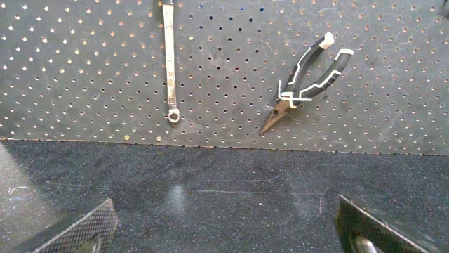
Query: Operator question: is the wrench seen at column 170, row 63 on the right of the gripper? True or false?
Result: False
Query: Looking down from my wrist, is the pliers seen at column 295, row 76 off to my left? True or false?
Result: False
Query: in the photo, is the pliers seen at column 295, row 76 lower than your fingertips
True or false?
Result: False
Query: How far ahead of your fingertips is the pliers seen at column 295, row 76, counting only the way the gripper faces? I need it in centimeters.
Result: 25.4
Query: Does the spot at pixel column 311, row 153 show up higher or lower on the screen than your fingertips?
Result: Higher
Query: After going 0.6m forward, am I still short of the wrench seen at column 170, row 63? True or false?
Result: False
